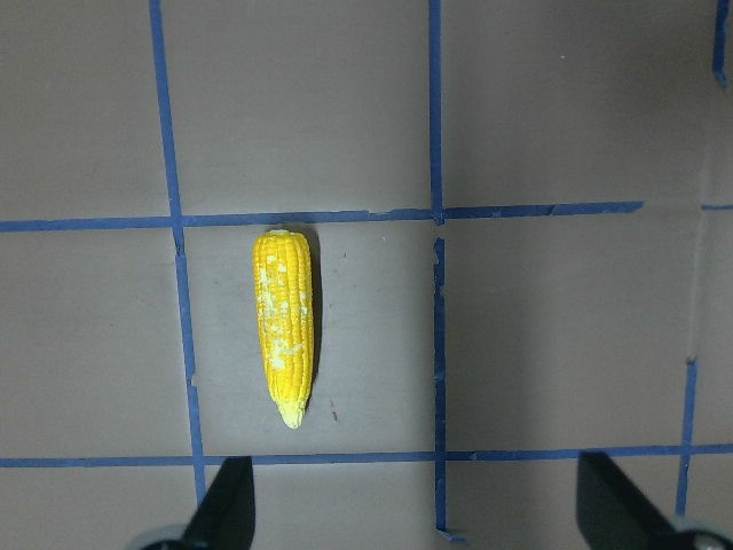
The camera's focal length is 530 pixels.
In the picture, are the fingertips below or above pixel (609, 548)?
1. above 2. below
1

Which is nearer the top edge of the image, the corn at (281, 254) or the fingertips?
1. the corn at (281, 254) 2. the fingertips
1

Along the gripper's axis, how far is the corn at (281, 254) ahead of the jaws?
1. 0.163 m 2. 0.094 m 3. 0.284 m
3

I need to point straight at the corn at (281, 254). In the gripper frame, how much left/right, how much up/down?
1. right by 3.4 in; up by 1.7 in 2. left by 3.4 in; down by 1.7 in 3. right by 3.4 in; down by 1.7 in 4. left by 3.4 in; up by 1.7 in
4

